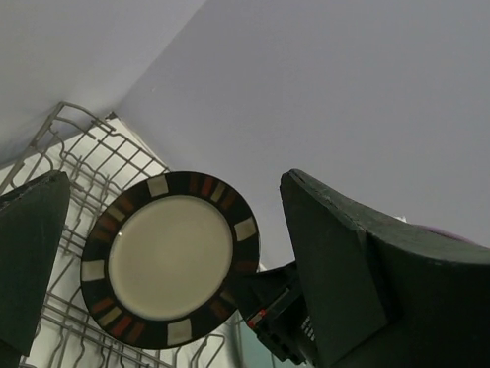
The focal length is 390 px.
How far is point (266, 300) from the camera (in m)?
0.347
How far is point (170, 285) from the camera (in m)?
0.449
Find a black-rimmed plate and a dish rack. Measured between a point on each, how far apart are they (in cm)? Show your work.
Black-rimmed plate: pixel (164, 251), depth ≈ 47.6 cm
Dish rack: pixel (103, 159), depth ≈ 70.6 cm
Gap in the image plane ≈ 16.1 cm
Depth gap = 70.6 − 47.6 = 23.0 cm
Total distance = √(gap in the image plane² + depth gap²) = √(16.1² + 23.0²) = 28.1 cm
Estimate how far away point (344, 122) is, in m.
0.741
